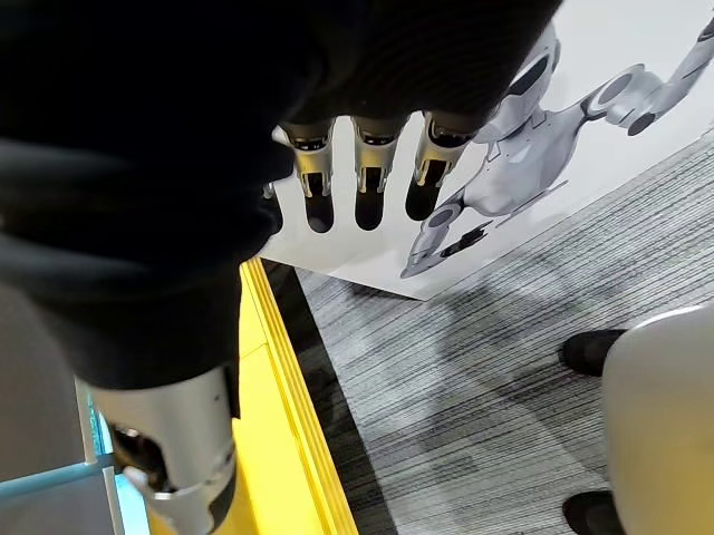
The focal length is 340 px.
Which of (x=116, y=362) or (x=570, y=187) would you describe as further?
(x=570, y=187)

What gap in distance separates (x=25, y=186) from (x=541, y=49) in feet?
0.899

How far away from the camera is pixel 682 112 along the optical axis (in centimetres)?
35.4

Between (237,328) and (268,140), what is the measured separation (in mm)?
34

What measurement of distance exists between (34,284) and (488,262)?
0.571m

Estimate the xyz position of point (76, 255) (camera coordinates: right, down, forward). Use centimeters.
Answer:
(-3.4, -0.3, 4.2)

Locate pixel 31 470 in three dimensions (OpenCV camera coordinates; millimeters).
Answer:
(-751, 452, 785)

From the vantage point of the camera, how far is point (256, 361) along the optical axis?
534mm

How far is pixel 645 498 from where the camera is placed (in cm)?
13.9

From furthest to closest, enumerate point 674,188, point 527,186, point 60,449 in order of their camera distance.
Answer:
point 60,449
point 674,188
point 527,186

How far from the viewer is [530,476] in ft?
1.628

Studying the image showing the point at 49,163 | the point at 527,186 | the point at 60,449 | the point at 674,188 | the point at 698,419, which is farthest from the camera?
the point at 60,449

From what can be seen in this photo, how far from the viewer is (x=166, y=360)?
53mm

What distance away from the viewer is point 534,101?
0.811ft

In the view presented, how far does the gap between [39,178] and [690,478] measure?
0.689 feet

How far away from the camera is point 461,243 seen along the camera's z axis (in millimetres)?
436

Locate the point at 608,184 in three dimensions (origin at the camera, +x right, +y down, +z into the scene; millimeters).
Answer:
(357, -133, 448)

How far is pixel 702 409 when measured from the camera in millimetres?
126

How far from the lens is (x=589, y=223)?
1.585 ft

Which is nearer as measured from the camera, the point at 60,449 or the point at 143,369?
the point at 143,369

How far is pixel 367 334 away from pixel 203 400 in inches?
24.11

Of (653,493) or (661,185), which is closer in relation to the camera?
(653,493)

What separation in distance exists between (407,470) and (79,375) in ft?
2.131
